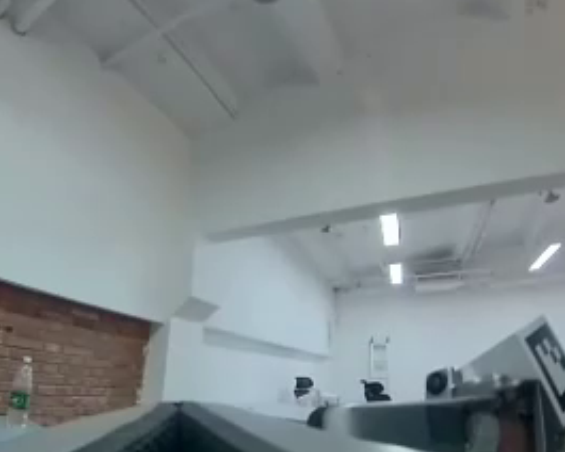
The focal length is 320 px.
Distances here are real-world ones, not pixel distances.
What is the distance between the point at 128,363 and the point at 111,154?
4.598ft

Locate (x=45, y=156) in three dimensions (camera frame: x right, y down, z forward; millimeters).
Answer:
(-1202, -397, 1369)

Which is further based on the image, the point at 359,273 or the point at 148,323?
the point at 359,273

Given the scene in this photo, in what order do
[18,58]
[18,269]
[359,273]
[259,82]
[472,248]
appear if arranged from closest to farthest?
[18,269], [18,58], [259,82], [472,248], [359,273]

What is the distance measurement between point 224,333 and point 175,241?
43.78 inches

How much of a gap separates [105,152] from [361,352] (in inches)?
233.61

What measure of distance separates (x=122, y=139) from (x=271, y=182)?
1.078 m

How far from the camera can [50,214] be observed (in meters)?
1.348

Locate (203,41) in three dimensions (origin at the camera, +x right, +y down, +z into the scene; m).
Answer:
(-0.500, -1.352, 2.152)

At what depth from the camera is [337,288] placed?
22.416ft

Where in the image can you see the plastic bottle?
(24, 386)

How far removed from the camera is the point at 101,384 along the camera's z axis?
5.197 feet

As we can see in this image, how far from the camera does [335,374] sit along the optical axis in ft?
20.133

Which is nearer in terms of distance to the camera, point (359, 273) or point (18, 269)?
point (18, 269)

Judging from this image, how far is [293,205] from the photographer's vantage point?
218.1 cm

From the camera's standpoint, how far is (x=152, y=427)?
8.2cm

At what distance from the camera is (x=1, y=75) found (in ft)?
3.789

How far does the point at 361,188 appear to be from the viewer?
2064mm
